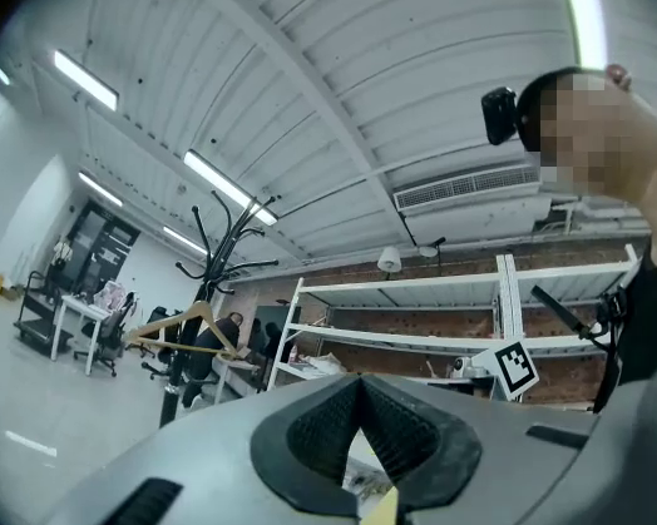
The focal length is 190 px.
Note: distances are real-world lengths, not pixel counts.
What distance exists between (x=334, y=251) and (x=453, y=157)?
2322 mm

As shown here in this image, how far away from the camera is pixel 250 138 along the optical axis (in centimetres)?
174.4

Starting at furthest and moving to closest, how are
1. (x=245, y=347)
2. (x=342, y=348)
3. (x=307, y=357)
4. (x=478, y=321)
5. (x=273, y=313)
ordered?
(x=245, y=347) → (x=273, y=313) → (x=342, y=348) → (x=307, y=357) → (x=478, y=321)

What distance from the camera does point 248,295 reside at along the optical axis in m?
4.423

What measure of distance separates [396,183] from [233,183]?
5.452ft

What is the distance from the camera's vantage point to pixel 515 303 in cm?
75.4

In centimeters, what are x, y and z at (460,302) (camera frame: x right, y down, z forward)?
(117.4, 34.1, 141.4)

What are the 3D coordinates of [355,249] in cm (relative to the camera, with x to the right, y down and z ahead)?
(43.8, -21.0, 308.1)

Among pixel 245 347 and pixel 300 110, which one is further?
pixel 245 347

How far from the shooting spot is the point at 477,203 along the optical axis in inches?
52.11

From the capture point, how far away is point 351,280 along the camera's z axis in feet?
8.598

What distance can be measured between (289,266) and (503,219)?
3.439 m

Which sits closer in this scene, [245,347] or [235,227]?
[235,227]

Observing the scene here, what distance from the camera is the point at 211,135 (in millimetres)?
1760

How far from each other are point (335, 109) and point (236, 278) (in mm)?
5217

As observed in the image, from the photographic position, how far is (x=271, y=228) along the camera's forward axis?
310.3cm

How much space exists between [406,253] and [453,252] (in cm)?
54.2

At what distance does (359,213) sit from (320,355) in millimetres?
1867

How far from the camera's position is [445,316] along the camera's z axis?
1.549 meters

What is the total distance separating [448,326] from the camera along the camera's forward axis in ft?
4.878

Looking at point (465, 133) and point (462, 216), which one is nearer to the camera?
point (465, 133)

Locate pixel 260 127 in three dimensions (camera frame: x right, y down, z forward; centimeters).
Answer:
(-67.3, -129.5, 161.2)

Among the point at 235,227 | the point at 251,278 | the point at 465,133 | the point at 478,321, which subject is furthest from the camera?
the point at 251,278
